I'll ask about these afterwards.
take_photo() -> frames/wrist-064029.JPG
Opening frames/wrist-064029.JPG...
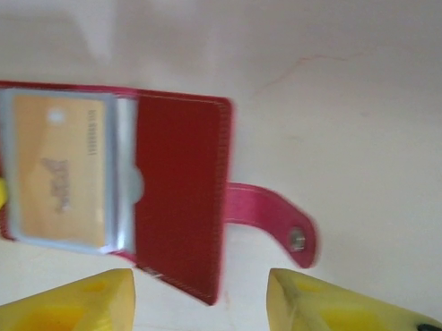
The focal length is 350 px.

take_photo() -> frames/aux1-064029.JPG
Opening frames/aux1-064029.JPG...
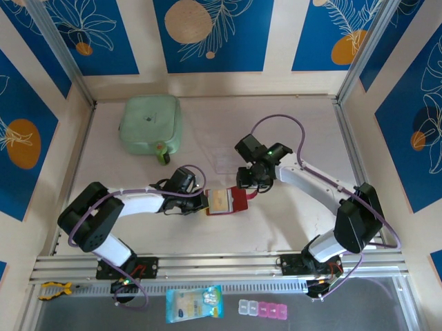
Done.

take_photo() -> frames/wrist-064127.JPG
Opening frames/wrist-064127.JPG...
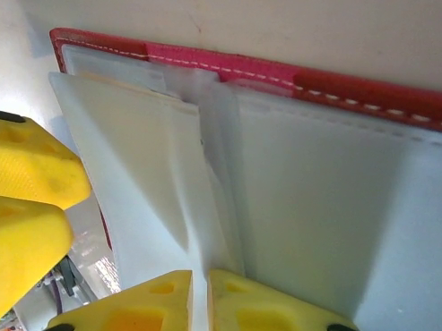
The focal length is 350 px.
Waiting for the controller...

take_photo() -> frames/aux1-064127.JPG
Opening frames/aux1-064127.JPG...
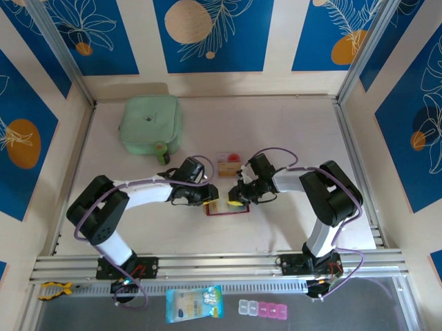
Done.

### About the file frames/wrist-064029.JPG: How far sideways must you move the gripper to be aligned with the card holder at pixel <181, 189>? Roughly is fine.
Left: 10 mm

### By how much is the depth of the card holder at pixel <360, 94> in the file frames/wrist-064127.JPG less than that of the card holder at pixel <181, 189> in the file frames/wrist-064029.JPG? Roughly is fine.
128 mm

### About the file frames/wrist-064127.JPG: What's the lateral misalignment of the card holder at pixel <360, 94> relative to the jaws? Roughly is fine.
Right: 23 mm

